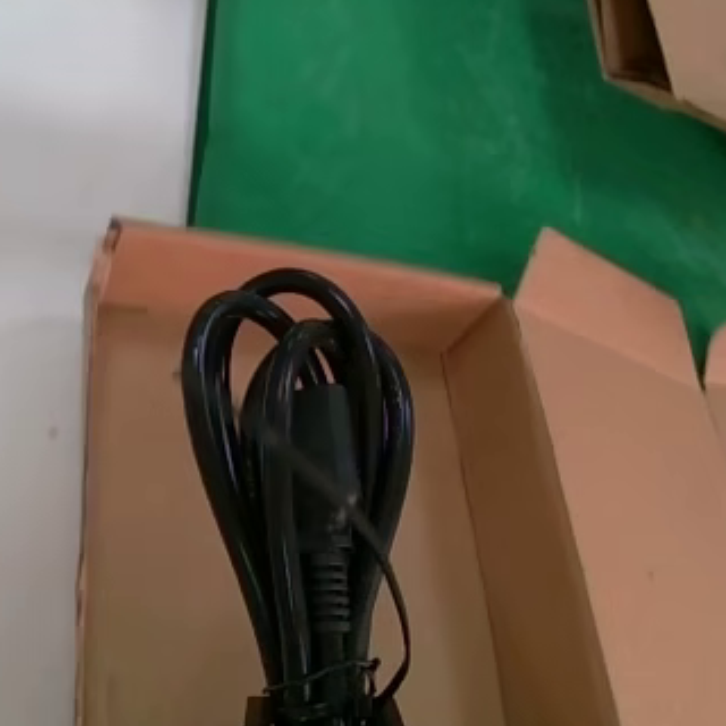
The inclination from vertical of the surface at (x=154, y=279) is 2 degrees.
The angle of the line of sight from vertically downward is 40 degrees.
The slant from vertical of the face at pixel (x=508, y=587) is 9 degrees.
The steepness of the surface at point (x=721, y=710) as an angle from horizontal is 19 degrees.
